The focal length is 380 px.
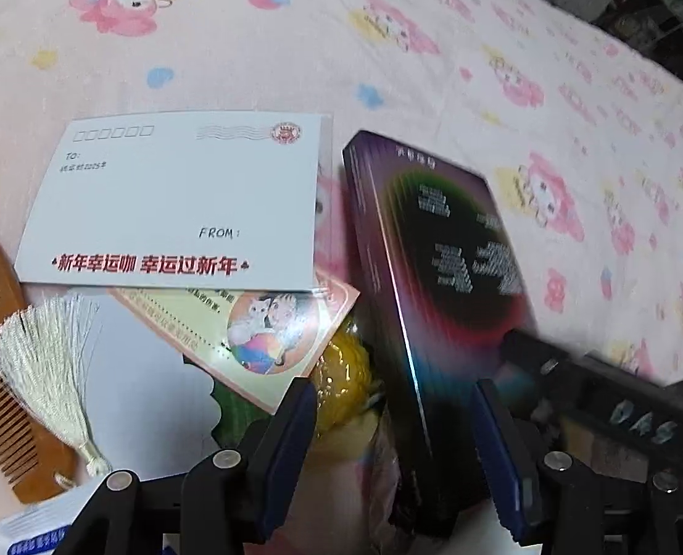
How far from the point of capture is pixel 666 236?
379 mm

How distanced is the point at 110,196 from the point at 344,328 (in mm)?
111

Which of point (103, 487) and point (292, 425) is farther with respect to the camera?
point (292, 425)

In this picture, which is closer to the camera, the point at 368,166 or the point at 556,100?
the point at 368,166

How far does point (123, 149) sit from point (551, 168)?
32.0 cm

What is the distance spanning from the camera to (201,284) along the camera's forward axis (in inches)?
4.95

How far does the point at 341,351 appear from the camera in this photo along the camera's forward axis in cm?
13.0

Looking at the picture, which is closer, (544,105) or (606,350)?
(606,350)

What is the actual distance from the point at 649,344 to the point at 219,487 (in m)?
0.383

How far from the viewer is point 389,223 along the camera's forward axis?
16.1 centimetres

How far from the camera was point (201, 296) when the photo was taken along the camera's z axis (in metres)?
0.125

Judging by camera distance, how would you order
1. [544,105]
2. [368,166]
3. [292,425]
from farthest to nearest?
[544,105] > [368,166] > [292,425]

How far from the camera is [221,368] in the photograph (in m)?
0.118

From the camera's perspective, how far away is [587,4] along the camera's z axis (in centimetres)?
107.6

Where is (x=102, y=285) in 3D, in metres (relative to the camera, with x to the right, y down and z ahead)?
(-0.090, 0.002, 0.122)

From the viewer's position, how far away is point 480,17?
15.42 inches

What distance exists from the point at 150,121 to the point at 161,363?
0.113 meters

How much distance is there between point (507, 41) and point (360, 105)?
1.090ft

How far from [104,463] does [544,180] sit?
33.7 centimetres

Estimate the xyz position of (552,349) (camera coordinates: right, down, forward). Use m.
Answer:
(0.084, 0.029, 0.134)

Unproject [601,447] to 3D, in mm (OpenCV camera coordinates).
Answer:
(168, 112, 189)

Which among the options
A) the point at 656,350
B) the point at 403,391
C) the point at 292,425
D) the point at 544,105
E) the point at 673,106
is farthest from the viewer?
the point at 673,106

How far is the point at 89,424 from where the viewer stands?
10.6 cm
